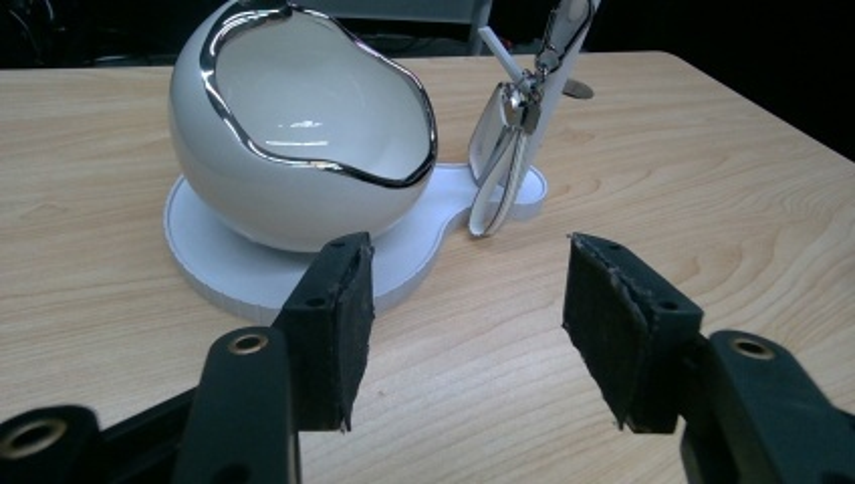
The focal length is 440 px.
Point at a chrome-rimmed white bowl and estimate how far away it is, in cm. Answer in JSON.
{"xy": [303, 126], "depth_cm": 27.1}
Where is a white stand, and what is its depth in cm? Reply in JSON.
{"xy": [245, 275], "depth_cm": 23.3}
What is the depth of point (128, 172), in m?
0.290
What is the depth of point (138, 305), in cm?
22.5
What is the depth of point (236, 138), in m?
0.175
